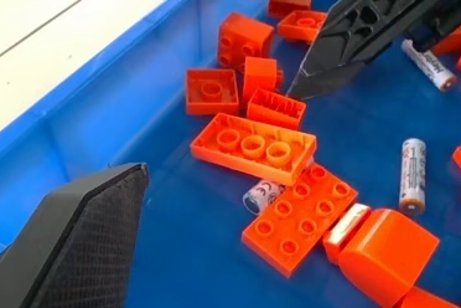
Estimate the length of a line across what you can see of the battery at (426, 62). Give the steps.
Actual span ≈ 4.6 cm
Opposite edges: (404, 40), (451, 86)
Span in the image = √((451 - 404)² + (86 - 40)²) = 66 px
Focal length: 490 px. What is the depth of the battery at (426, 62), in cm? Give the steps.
Distance = focal length × actual span / span in the image = 490 × 4.6 / 66 = 34.2 cm
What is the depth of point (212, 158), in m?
0.253
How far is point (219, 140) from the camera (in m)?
0.258
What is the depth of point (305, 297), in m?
0.224
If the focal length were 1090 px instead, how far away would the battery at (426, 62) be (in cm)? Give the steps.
Distance = focal length × actual span / span in the image = 1090 × 4.6 / 66 = 76.0 cm
